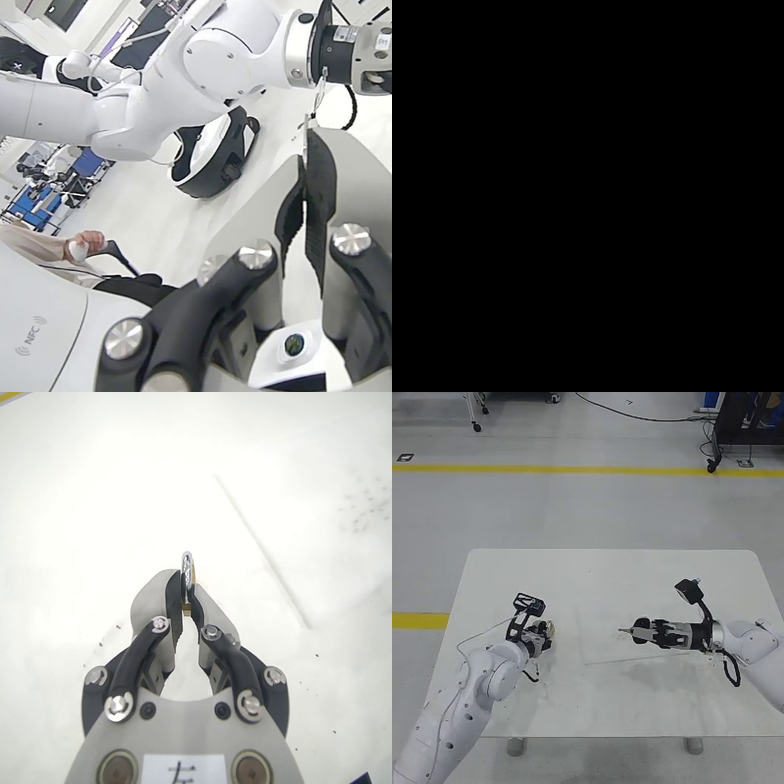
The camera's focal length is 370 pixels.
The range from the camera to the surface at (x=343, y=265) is 0.080 metres.
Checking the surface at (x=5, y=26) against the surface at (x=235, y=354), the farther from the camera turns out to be the surface at (x=5, y=26).
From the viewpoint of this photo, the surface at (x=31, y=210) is 5.041 metres away.
